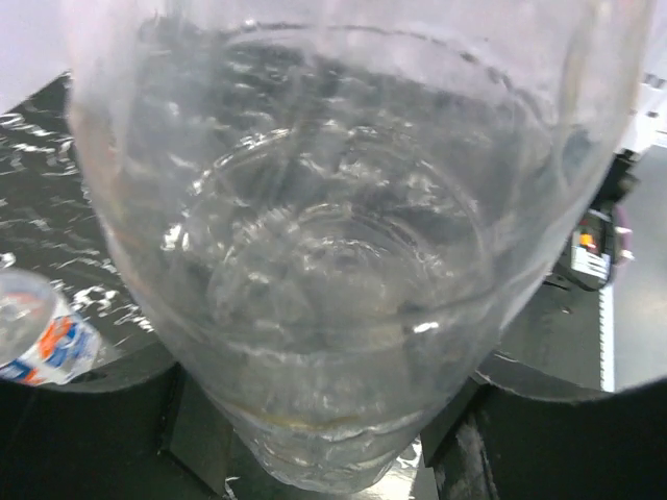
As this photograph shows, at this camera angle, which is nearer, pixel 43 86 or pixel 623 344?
pixel 623 344

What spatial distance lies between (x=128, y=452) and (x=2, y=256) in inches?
20.86

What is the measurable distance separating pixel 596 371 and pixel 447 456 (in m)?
0.423

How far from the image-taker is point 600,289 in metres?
0.486

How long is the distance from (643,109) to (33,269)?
0.646m

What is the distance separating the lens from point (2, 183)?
1.717 feet

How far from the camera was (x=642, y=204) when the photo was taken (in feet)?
1.909

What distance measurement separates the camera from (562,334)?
1.468 feet

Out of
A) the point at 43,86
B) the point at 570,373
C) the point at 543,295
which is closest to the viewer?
the point at 570,373

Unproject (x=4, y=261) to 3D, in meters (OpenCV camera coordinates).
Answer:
(-0.376, 0.009, 0.457)

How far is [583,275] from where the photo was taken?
1.624 feet

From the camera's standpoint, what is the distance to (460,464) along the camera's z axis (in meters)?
0.085

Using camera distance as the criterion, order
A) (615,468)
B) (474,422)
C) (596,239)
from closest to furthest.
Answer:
(615,468)
(474,422)
(596,239)

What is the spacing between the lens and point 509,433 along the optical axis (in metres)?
0.063

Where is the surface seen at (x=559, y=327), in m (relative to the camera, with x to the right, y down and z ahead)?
(0.251, 0.083, 0.452)

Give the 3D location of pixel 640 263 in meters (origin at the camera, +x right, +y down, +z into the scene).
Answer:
(0.394, 0.012, 0.518)

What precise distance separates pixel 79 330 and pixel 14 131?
17.74 inches

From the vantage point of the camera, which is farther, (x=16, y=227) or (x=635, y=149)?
(x=16, y=227)

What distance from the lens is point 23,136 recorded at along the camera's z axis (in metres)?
0.576

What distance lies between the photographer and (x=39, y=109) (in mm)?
613

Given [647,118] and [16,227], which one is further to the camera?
[16,227]

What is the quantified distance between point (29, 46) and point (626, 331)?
2.954 feet

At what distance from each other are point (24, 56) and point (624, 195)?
2.696 ft
